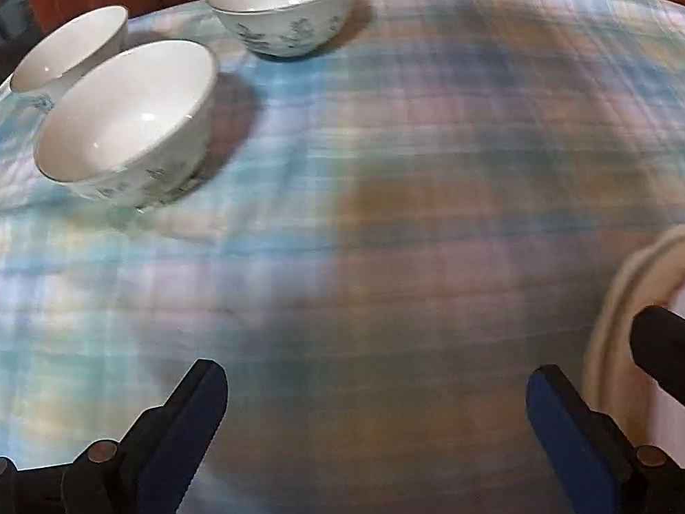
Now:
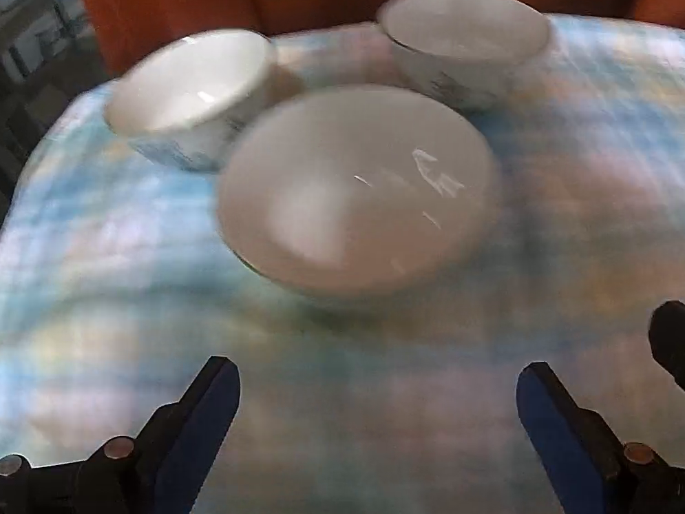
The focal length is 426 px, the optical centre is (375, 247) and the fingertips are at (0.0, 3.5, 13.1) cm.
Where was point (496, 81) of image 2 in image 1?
[288, 27]
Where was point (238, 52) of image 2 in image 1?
[110, 23]
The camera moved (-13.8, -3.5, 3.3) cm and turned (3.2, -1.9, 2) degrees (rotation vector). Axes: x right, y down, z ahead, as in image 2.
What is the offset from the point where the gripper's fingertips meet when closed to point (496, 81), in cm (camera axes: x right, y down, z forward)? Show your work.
In image 1: (288, 27)
Lens distortion: too large to triangulate
Depth ≈ 25.2 cm
Right of the camera ≈ 7.8 cm
Down from the camera ≈ -10.7 cm
From the fingertips = (right, down, depth) - fingertips = (7.8, -10.7, 25.2) - (0.0, 3.5, 13.1) = (7.8, -14.2, 12.1) cm
If I closed now, would that point be between the fingertips? no
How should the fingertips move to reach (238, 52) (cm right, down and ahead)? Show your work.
In image 1: (110, 23)
Lens distortion: too large to triangulate
Depth ≈ 28.5 cm
Right of the camera ≈ -10.3 cm
Down from the camera ≈ -14.8 cm
From the fingertips = (right, down, depth) - fingertips = (-10.3, -14.8, 28.5) - (0.0, 3.5, 13.1) = (-10.3, -18.3, 15.4) cm
If I closed now, would that point be between the fingertips? no
